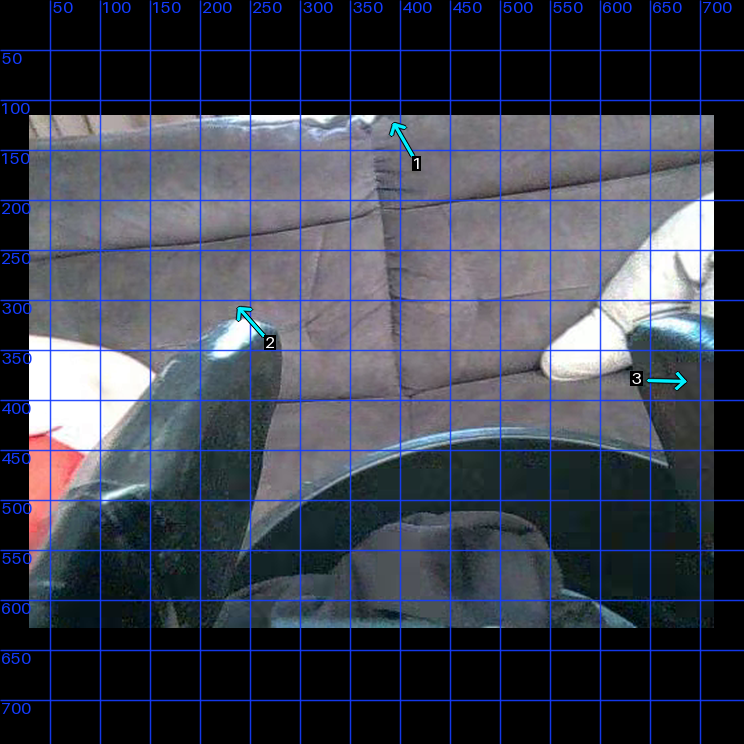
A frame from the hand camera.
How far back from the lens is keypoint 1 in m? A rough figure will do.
0.95
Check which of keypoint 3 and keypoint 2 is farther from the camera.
keypoint 2
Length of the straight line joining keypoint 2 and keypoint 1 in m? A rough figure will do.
0.43
